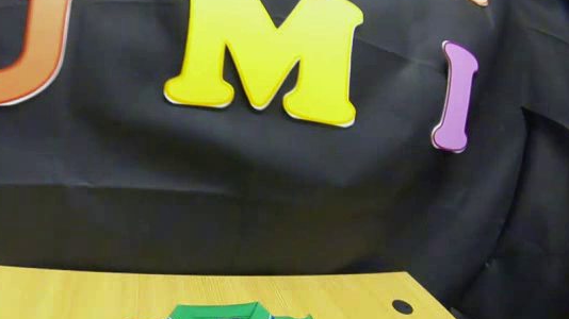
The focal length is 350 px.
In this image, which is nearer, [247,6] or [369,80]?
[247,6]

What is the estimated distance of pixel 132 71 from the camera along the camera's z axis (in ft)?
1.62

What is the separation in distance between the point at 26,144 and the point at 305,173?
491mm

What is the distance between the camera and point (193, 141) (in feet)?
1.78

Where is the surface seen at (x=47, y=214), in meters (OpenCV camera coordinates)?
(-0.390, 0.091, 0.459)

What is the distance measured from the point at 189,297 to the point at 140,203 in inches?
8.04

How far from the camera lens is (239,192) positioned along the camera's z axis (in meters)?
0.59

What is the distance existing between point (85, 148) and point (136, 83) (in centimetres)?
14.7

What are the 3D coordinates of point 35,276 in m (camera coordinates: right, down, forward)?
(-0.420, 0.220, 0.434)

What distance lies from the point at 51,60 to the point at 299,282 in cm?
64.8

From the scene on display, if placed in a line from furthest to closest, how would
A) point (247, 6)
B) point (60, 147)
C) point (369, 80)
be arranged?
point (369, 80) > point (247, 6) > point (60, 147)

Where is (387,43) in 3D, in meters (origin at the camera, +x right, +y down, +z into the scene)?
(0.241, -0.287, 0.678)

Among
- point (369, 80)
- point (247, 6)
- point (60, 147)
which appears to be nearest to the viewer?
point (60, 147)

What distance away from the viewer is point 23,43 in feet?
1.36

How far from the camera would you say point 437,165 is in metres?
0.76

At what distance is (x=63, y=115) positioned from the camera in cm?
45.7

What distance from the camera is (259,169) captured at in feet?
1.96

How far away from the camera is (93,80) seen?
47.1cm

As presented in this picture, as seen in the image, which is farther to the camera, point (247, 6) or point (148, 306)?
point (247, 6)

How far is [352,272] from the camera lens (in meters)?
0.74

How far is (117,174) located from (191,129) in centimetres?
14.8

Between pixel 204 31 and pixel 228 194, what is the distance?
0.32 metres
